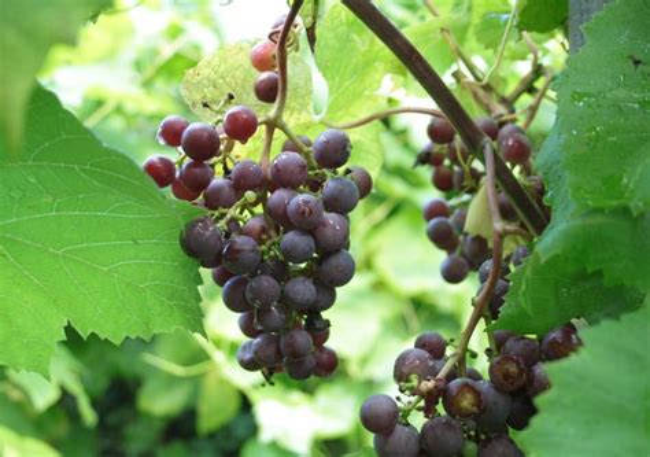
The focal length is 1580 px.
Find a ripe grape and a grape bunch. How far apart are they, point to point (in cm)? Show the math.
Ripe grape: at (379, 415), depth ~ 60.9 cm
Grape bunch: at (464, 398), depth ~ 60.9 cm
Difference across the image ~ 3.3 cm
Depth difference = 60.9 - 60.9 = 0.0 cm
Distance = sqrt(difference across the image**2 + depth difference**2) = sqrt(3.3**2 + 0.0**2) = 3.3 cm
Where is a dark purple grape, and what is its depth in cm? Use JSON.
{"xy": [492, 408], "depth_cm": 61.3}
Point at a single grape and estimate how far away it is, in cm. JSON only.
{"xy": [332, 148], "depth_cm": 63.9}
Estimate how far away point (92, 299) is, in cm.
67.5
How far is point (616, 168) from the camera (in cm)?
56.7
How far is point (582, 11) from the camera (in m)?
0.645
